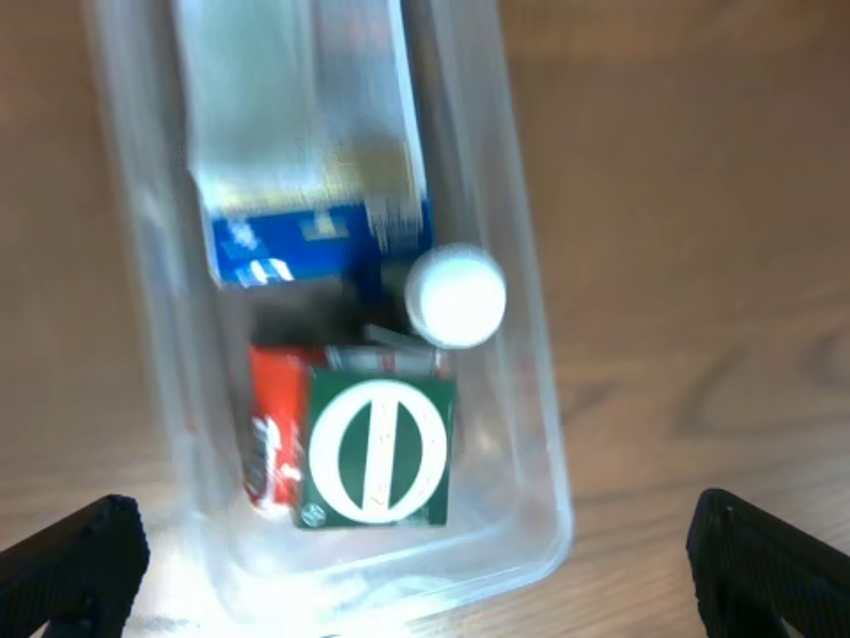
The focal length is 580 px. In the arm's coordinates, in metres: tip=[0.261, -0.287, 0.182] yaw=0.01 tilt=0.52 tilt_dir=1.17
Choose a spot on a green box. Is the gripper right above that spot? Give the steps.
Green box: at (381, 417)
Where the gripper would land: (325, 412)
Gap right in the picture ≈ 0.023 m
Gap up in the picture ≈ -0.003 m
Picture right, in the arm's axes = (cos(yaw), sin(yaw)) = (cos(0.01), sin(0.01)) = (1.000, 0.010)
Picture up, in the arm's axes = (-sin(yaw), cos(yaw)) = (-0.010, 1.000)
Move = gap right × picture right + gap up × picture up = 0.023 × (1.000, 0.010) + (-0.003) × (-0.010, 1.000) = (0.023, -0.003) m
New position = tip + move = (0.261, -0.287) + (0.023, -0.003) = (0.284, -0.290) m
Length of the move = √(0.023² + (-0.003)²) = 0.023 m
Lined up (within 0.02 m)? 0.023 ≥ 0.02, so no
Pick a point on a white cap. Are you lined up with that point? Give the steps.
White cap: at (455, 282)
Where the gripper would land: (325, 412)
Gap right in the picture ≈ 0.037 m
Gap up in the picture ≈ 0.048 m
Picture right, in the arm's axes = (cos(yaw), sin(yaw)) = (cos(0.01), sin(0.01)) = (1.000, 0.010)
Picture up, in the arm's axes = (-sin(yaw), cos(yaw)) = (-0.010, 1.000)
Move = gap right × picture right + gap up × picture up = 0.037 × (1.000, 0.010) + 0.048 × (-0.010, 1.000) = (0.037, 0.048) m
New position = tip + move = (0.261, -0.287) + (0.037, 0.048) = (0.298, -0.239) m
Length of the move = √(0.037² + 0.048²) = 0.061 m
Lined up (within 0.02 m)? 0.061 ≥ 0.02, so no
